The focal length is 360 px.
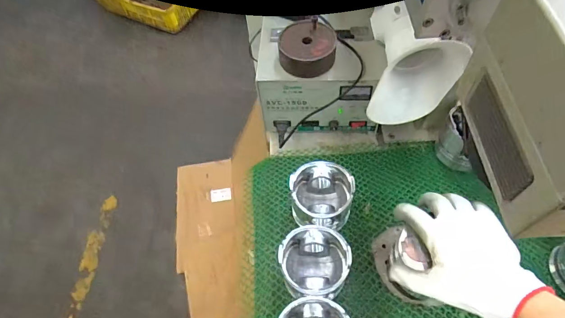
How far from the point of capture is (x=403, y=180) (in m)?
0.608

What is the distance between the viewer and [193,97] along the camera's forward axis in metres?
2.013

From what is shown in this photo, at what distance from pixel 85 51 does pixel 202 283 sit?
4.850ft

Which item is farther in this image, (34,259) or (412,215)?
(34,259)

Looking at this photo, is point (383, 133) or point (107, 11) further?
point (107, 11)

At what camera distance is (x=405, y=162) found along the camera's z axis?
62.8 centimetres

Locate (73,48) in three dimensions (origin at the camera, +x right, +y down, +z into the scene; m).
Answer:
(-1.157, -0.609, 1.981)

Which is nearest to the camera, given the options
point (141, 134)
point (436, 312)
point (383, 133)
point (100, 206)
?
point (436, 312)

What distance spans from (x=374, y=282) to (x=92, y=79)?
1944 mm

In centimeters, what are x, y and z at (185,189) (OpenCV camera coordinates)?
(-40.8, 13.0, 151.2)

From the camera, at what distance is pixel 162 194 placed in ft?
4.974

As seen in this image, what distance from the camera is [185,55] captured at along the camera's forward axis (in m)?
2.056

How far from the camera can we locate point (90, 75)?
1949 millimetres

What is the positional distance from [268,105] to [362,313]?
0.357m

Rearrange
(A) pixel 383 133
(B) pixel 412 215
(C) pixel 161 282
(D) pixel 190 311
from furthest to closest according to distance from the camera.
(C) pixel 161 282 > (D) pixel 190 311 > (A) pixel 383 133 > (B) pixel 412 215

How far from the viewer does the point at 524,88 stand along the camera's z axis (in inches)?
7.27

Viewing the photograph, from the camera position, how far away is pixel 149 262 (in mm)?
1401

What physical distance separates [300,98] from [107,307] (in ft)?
3.863

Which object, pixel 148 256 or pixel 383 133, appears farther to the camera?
pixel 148 256

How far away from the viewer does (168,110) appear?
6.451 feet

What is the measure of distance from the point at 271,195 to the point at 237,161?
969 mm

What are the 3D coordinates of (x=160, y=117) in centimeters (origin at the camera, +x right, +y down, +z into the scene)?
(-66.1, -22.3, 193.5)

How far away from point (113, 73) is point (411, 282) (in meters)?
2.001
